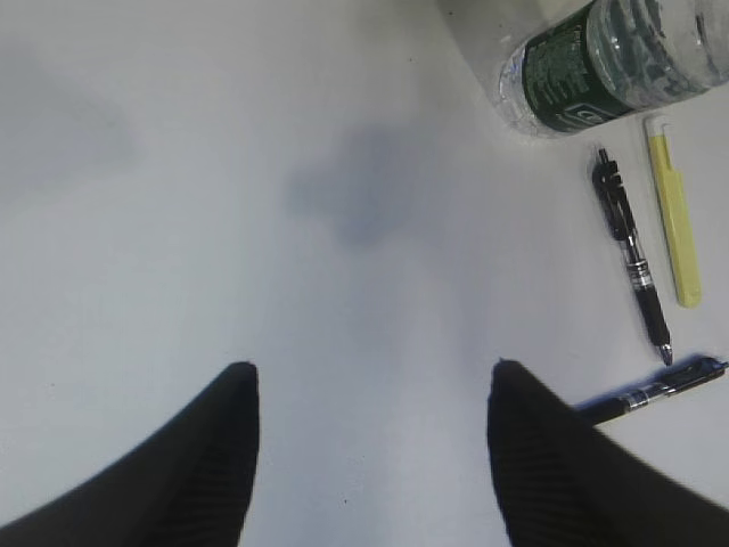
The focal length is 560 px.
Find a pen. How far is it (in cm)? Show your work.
Pixel: (606, 177)
Edges: (599, 155), (663, 360)
Apparent size = sqrt((663 - 599)^2 + (360 - 155)^2) = 215 px
True size: about 13.8 cm
Distance from the camera = focal length * true size / apparent size = 560 * 13.8 / 215 = 35.9 cm
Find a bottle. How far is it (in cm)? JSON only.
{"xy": [621, 57], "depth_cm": 24.0}
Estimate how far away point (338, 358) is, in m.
0.30
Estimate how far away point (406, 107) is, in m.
0.31
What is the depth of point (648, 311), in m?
0.36
